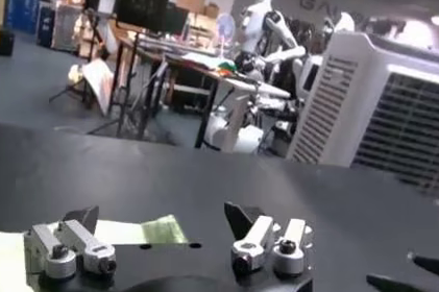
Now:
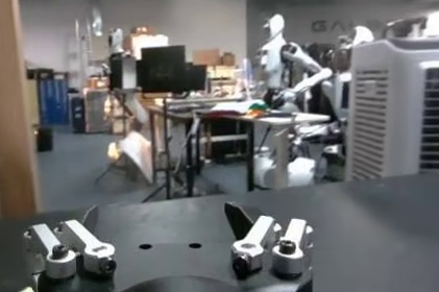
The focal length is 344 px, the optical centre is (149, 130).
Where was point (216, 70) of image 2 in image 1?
[197, 18]
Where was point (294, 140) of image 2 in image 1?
[251, 108]
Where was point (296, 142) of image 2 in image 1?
[253, 110]
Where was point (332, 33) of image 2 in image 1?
[317, 13]
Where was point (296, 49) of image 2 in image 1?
[280, 19]
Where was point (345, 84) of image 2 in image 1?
[314, 67]
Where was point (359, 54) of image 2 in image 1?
[337, 41]
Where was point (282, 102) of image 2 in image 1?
[250, 68]
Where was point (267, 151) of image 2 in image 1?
[223, 112]
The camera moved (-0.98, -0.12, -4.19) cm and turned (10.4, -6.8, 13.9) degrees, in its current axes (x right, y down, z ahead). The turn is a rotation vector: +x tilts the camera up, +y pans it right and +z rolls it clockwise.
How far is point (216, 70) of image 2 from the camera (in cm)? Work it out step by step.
In image 1: (197, 18)
Lens distortion: small
Without the rotation = (197, 18) rotated by (-10.4, 6.8, -13.9) degrees = (216, 69)
Disparity in y = 69 − 70 = -1 px, too small to triangulate
Estimated depth ≈ 681.2 cm
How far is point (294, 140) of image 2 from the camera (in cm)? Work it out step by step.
In image 1: (251, 108)
Lens distortion: small
Without the rotation = (251, 108) rotated by (-10.4, 6.8, -13.9) degrees = (296, 140)
Disparity in x = 296 − 294 = 2 px, too small to triangulate
Estimated depth ≈ 214.8 cm
